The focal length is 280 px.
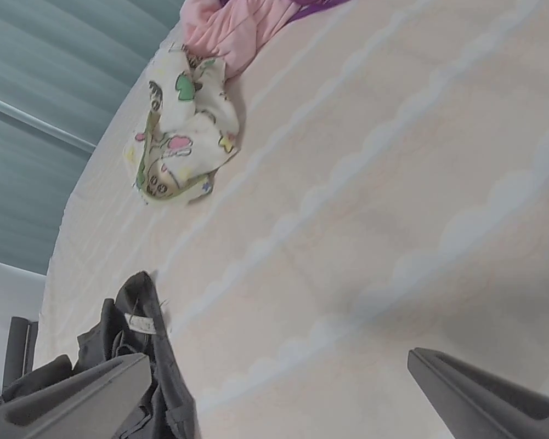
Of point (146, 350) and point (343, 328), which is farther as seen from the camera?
point (146, 350)

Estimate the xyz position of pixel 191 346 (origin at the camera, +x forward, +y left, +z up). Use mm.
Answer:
(225, 70, -108)

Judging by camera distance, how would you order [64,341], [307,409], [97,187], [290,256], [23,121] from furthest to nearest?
[23,121] → [97,187] → [64,341] → [290,256] → [307,409]

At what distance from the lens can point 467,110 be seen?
13.0 cm

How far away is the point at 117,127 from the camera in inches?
36.73

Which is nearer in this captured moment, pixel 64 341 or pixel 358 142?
pixel 358 142

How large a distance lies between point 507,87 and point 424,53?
0.063 metres

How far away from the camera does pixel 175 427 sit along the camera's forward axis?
0.189m

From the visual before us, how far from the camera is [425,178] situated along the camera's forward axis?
0.451 ft

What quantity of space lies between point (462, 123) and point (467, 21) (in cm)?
8.4

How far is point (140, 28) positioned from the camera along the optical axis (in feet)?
3.863

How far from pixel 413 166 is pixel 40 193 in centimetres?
223.3

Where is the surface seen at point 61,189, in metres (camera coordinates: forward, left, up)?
(1.654, 1.451, 0.202)

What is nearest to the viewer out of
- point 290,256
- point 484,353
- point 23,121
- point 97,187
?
point 484,353

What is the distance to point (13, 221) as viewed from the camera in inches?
64.73

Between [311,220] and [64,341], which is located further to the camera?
[64,341]

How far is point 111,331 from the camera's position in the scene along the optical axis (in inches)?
11.19

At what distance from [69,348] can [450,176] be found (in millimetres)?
727

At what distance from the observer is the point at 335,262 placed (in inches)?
6.28

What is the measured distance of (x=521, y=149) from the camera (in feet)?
0.348

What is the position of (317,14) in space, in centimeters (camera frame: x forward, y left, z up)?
(26.6, -4.8, 22.2)

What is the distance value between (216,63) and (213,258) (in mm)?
234

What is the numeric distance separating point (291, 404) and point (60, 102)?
181.9cm
